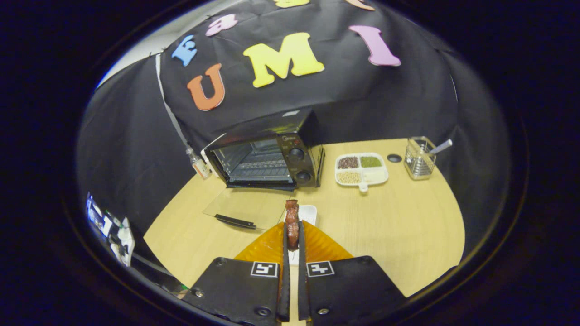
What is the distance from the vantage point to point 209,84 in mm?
626

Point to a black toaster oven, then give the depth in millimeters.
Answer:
(267, 155), 575 millimeters

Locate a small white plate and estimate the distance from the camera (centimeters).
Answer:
(309,213), 30.0 centimeters

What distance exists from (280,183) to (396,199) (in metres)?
0.326

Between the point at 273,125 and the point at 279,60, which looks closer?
the point at 273,125

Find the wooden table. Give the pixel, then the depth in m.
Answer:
(399, 226), 0.221 m

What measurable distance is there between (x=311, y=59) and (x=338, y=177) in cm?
59.6

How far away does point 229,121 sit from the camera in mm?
761

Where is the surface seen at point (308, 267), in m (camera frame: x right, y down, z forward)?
(0.008, 0.066, 0.061)

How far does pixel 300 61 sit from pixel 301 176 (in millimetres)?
594

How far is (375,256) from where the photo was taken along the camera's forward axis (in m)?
0.186

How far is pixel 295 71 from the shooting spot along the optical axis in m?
0.538

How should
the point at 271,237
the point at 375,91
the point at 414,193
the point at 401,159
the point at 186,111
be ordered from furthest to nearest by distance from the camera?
the point at 186,111 → the point at 375,91 → the point at 401,159 → the point at 414,193 → the point at 271,237

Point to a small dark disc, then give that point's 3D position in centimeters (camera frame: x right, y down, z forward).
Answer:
(394,158), at (34.8, -2.7, 41.5)

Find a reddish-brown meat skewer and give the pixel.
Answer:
[291,220]

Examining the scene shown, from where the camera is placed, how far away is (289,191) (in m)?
0.402

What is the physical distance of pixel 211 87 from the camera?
63.6 centimetres

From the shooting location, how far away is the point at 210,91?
2.147ft

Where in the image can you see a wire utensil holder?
(419, 158)

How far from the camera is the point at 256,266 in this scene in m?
0.060

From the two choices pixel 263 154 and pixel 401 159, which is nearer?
pixel 401 159

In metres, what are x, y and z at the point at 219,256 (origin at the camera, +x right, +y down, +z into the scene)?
(-0.190, 0.267, 0.261)

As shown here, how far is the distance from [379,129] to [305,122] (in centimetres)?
45.3
